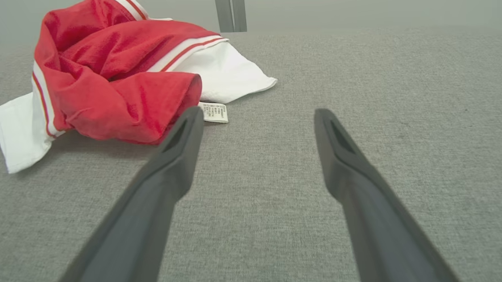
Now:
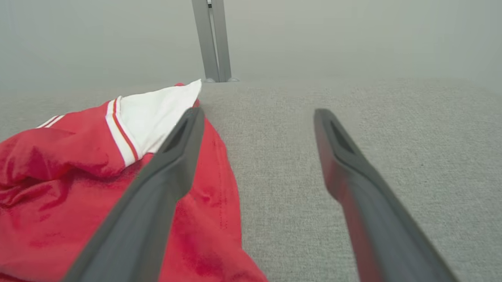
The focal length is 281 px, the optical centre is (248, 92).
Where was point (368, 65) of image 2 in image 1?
[393, 19]
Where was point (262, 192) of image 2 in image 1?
[294, 134]
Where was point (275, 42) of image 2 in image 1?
out of view
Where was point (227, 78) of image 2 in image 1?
[242, 34]
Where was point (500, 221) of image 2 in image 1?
out of view
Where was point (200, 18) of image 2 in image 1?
out of view
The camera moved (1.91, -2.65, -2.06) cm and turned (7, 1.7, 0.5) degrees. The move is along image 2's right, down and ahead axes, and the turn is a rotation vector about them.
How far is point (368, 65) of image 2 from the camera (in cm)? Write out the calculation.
Match in image 1: (393, 19)
Lens distortion: small
With the camera's turn undone = (393, 19) rotated by (-7, -1.7, -0.5) degrees = (379, 54)
Parallax in x = 379 - 368 = 11 px
Pixels from centre = 379 - 248 = 131 px
Depth = (focal length * move right - pixels from centre * move ahead) / parallax = (281 * 1.91 - 131 * (-2.06)) / 11 = (536.71 - (-269.86)) / 11 = 806.57 / 11 = 73.3 cm
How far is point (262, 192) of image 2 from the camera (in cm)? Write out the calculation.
Match in image 1: (294, 134)
Lens distortion: small
With the camera's turn undone = (294, 134) rotated by (-7, -1.7, -0.5) degrees = (287, 169)
Parallax in x = 287 - 262 = 25 px
Pixels from centre = 287 - 248 = 39 px
Depth = (focal length * move right - pixels from centre * move ahead) / parallax = (281 * 1.91 - 39 * (-2.06)) / 25 = (536.71 - (-80.34)) / 25 = 617.05 / 25 = 24.7 cm
